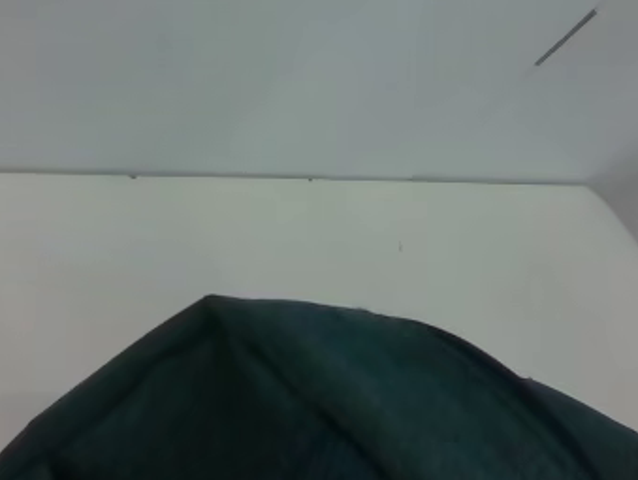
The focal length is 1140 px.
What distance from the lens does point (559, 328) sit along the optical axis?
0.701m

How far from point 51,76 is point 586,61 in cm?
35.5

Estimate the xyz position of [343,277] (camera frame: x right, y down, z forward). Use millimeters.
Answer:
(12, 19, 574)

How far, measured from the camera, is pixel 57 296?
16.85 inches

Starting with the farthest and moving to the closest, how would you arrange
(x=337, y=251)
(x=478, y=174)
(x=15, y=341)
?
(x=478, y=174) > (x=337, y=251) > (x=15, y=341)

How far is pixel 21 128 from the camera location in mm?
428

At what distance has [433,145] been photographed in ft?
2.150

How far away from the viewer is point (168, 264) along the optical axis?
48.5 centimetres

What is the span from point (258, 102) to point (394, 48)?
0.229 feet

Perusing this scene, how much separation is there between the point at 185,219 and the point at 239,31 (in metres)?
0.103

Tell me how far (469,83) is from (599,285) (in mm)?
234

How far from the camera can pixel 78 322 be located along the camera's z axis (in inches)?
16.80

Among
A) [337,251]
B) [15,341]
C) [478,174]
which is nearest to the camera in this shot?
[15,341]

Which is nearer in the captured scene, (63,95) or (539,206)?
(63,95)

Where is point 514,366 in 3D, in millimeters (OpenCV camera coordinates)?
(106, 68, 634)

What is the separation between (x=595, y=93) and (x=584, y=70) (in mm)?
46

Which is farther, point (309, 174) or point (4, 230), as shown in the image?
point (309, 174)

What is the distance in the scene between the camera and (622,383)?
2.331 ft

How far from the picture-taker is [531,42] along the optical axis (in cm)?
59.9

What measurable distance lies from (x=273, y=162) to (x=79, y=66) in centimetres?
17.0

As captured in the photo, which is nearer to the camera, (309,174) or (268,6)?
(268,6)

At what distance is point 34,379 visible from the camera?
15.60 inches

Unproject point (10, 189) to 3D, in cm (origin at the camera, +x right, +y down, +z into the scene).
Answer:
(-12.1, -2.0, 44.6)
